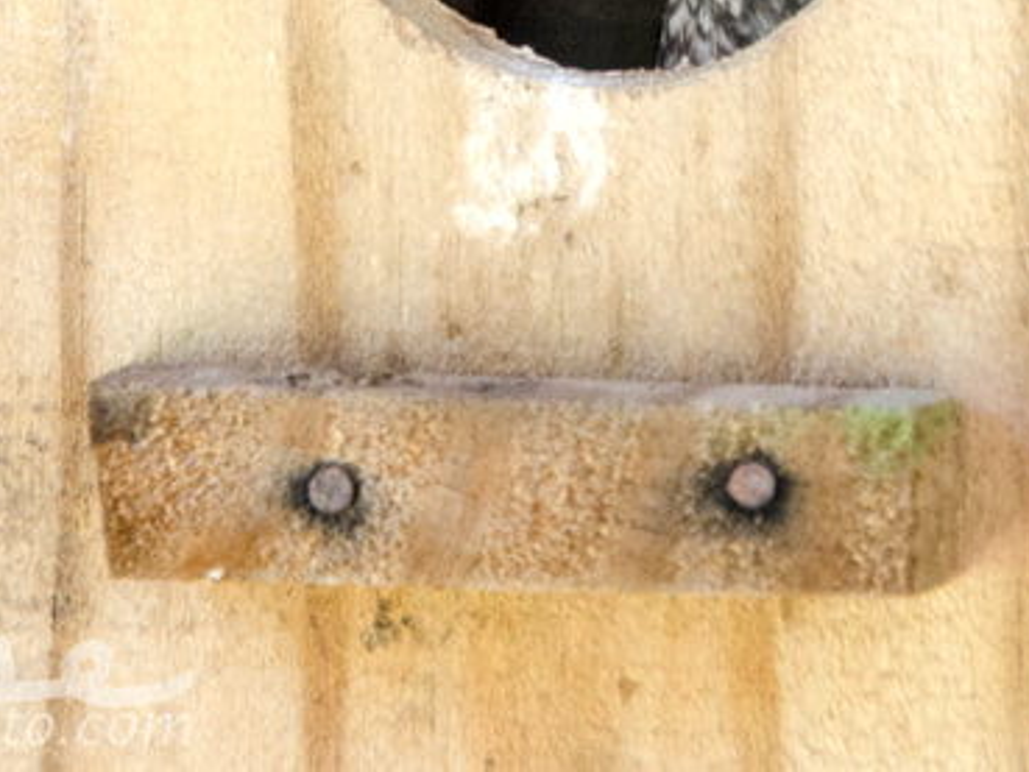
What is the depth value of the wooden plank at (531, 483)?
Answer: approx. 253 mm
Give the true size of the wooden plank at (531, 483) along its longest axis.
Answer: approx. 49 mm
